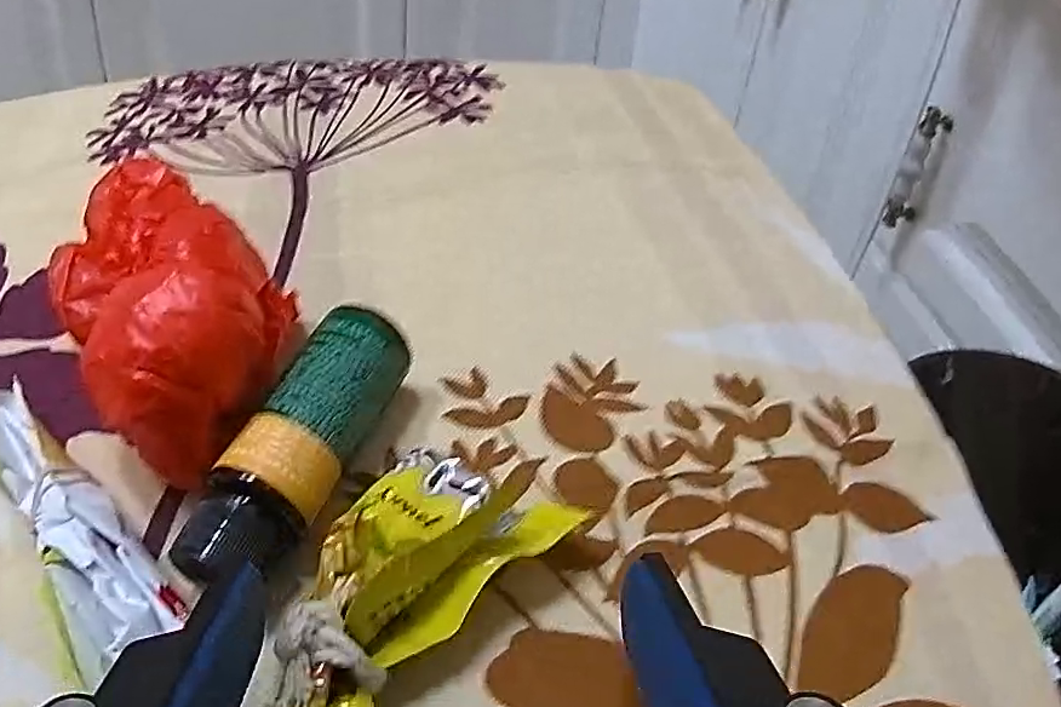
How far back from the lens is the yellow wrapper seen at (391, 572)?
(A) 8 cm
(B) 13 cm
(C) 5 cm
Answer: B
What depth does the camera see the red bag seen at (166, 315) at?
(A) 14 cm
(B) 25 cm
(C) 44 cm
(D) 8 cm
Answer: A
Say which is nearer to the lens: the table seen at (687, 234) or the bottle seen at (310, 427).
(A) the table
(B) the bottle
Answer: B
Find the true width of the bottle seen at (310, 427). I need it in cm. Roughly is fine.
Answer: 2 cm.
